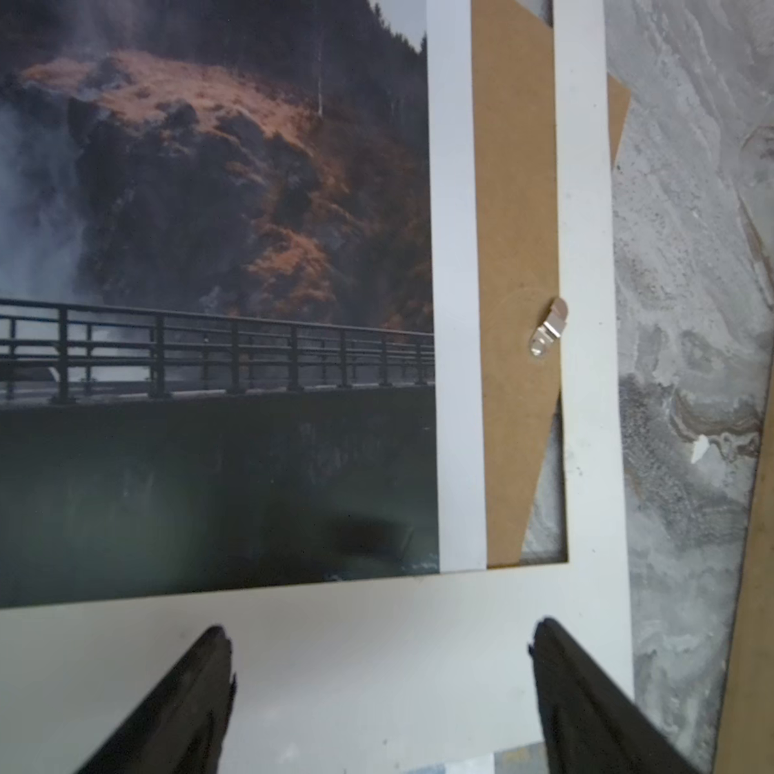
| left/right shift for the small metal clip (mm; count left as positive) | -62 |
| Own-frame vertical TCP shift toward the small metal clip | up |
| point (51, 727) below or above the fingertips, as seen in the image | below |
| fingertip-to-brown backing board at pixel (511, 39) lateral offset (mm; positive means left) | -51 |
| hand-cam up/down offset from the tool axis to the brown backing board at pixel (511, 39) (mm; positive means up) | 127 |
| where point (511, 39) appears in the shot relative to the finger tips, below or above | above |
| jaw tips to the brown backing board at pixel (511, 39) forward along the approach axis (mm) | 138 |
